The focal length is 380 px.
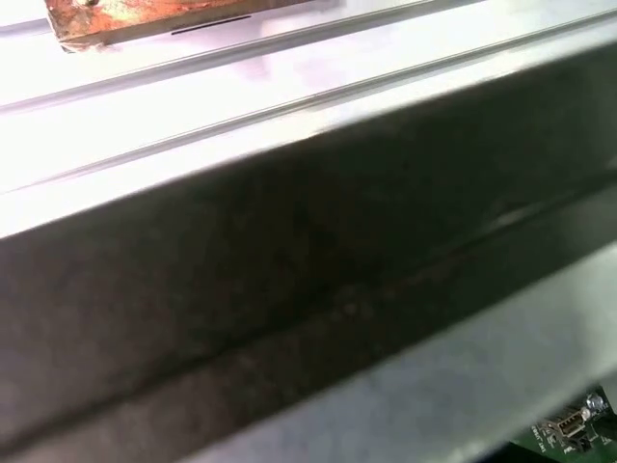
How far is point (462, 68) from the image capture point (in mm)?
234

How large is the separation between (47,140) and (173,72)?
68mm

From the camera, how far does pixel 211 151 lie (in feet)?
0.64

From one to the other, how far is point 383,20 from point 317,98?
6.8 cm

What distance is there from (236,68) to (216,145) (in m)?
0.04

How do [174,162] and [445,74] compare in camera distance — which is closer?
[174,162]

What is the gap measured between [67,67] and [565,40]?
0.995ft

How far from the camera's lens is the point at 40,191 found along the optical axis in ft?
0.57

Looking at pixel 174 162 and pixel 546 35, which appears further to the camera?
pixel 546 35

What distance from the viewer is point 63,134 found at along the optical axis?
18.0 cm

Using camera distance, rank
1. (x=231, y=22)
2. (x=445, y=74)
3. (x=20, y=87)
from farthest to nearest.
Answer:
(x=445, y=74)
(x=231, y=22)
(x=20, y=87)

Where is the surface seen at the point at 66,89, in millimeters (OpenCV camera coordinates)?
(-117, -71, 184)

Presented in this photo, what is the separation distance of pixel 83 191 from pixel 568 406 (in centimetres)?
24.5

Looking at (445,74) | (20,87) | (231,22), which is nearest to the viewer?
(20,87)

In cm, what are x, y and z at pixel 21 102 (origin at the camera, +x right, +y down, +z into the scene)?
(-13.5, -6.3, 17.9)

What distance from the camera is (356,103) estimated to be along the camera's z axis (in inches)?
8.46

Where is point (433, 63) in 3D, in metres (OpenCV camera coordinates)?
(0.076, -0.104, 0.229)

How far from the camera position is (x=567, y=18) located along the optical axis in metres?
0.26

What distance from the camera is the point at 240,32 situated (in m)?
0.21

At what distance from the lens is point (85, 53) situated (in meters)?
0.19

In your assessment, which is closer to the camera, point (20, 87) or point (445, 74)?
point (20, 87)

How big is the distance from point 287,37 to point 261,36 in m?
0.01

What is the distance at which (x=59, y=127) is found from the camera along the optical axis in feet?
0.59
